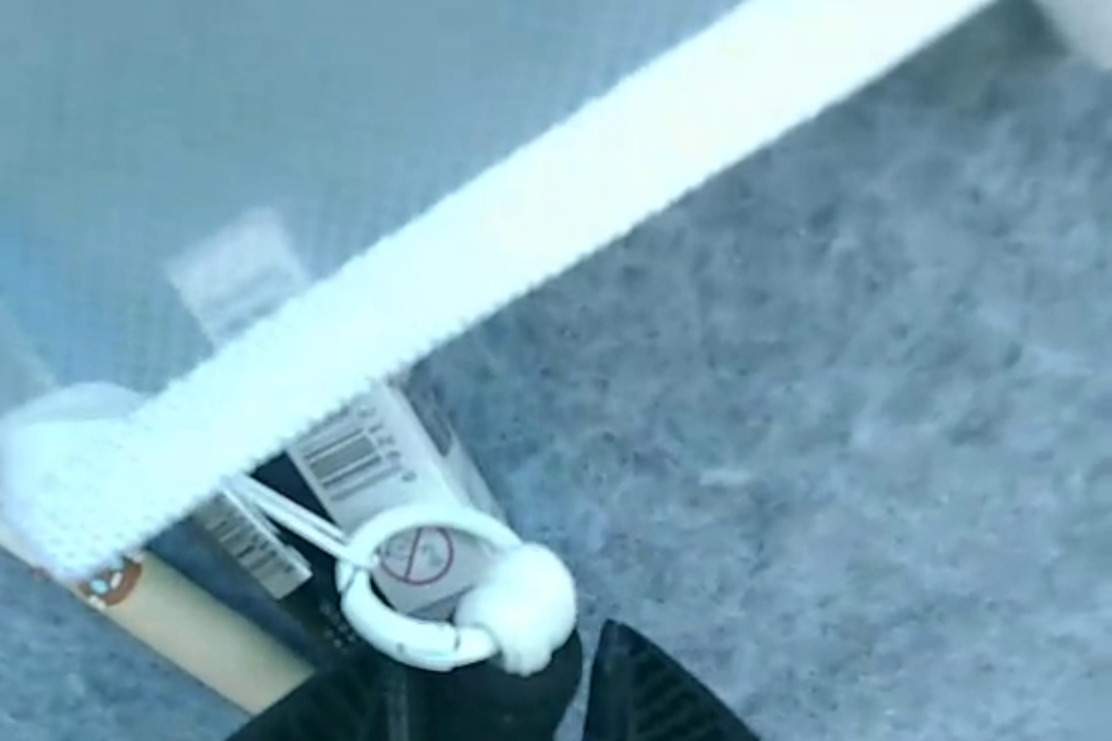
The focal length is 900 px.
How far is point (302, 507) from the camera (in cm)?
11.7
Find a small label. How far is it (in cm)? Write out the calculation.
Pixel: (231, 280)
Edges: (186, 308), (290, 243)
Size in pixels = sqrt((290 - 186)^2 + (308 - 243)^2) = 123 px
Actual size ≈ 1.5 cm
Depth = focal length * actual size / size in pixels = 900 * 1.5 / 123 = 11.0 cm
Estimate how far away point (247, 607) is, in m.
0.137
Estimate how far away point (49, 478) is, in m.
0.087
